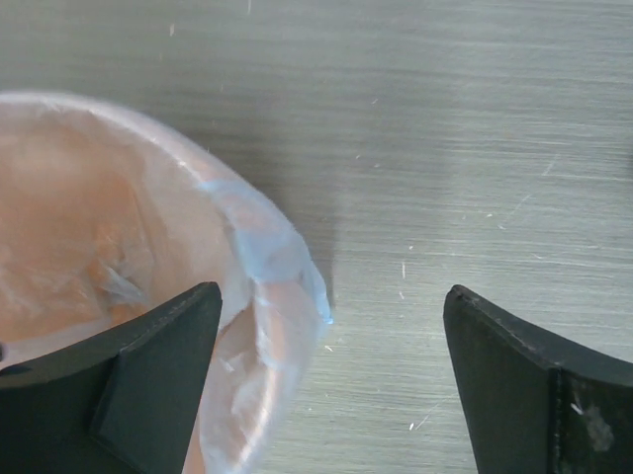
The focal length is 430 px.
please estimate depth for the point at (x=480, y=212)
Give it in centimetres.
43.5
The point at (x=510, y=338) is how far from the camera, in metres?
0.093
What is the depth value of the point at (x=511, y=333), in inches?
3.8
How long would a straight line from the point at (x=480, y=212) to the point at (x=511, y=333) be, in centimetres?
36.5
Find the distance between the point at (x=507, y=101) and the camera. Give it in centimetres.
42.5
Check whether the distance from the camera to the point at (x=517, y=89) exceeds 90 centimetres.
nope
